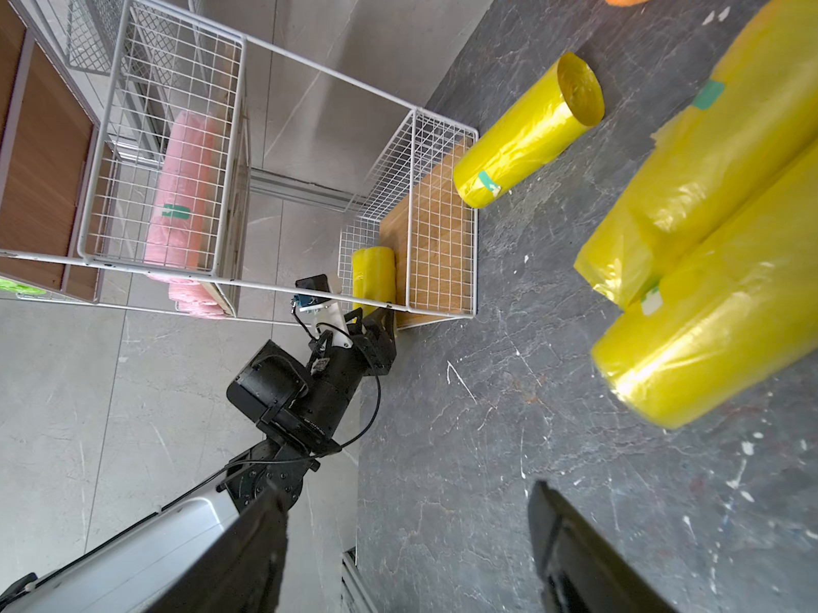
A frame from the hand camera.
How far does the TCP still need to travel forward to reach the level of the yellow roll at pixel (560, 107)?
Looks like 200 millimetres.
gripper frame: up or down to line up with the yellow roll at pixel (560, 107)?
Go up.
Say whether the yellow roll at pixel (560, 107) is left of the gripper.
No.
